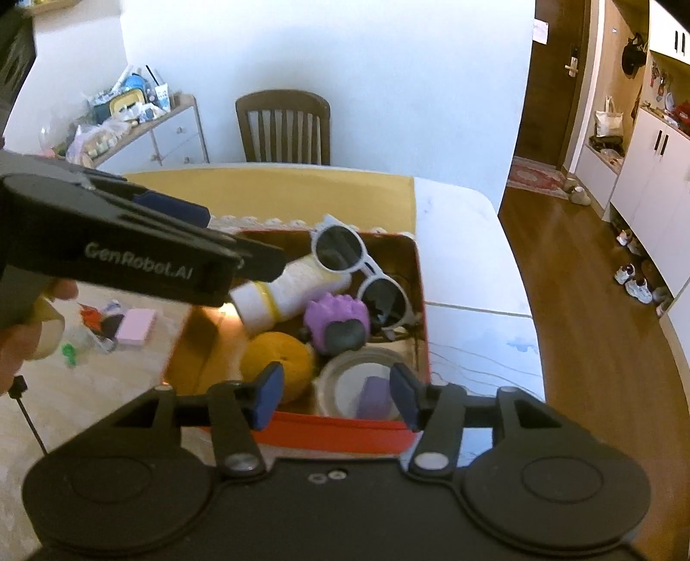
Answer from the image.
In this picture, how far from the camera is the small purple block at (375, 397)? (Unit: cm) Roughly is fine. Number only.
20
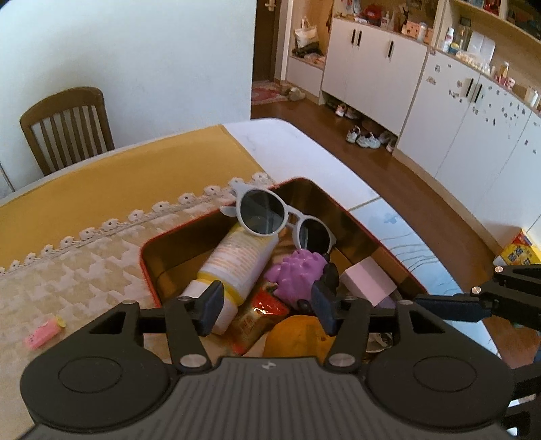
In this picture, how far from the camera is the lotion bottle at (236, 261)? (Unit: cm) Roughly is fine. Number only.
20
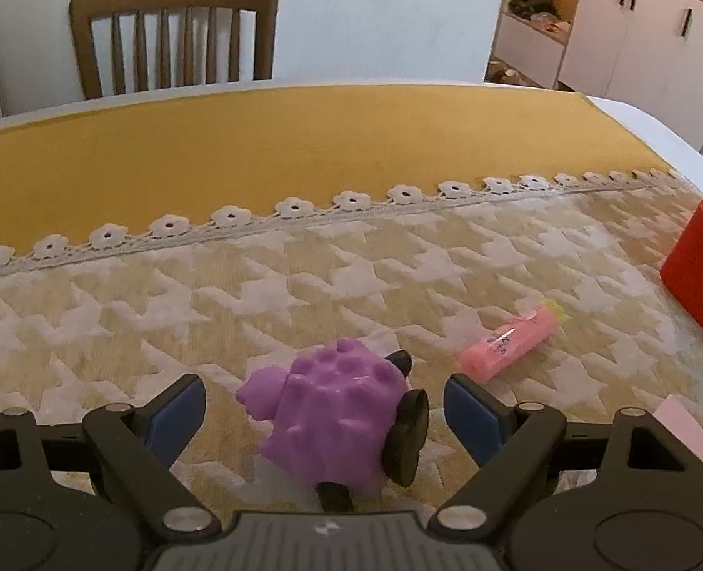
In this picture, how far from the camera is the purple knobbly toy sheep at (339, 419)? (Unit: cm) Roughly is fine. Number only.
13
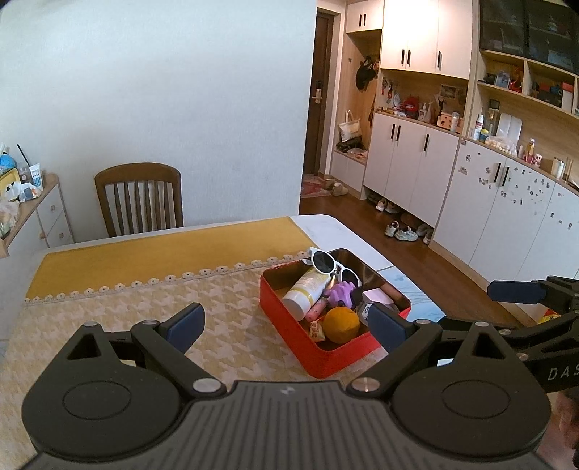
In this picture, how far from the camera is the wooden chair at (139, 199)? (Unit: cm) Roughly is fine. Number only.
110
